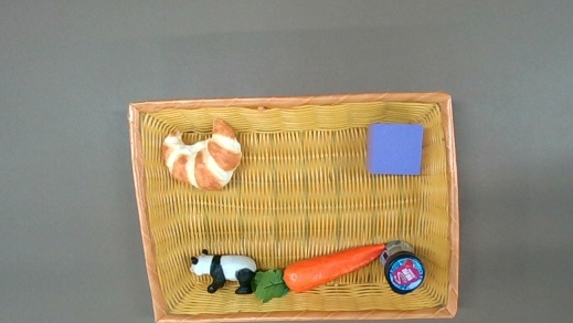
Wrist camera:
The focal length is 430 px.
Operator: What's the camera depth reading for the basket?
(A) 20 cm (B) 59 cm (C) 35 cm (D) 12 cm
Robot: B
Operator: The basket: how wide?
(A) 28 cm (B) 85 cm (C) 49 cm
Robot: A
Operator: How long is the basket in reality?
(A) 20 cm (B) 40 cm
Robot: B
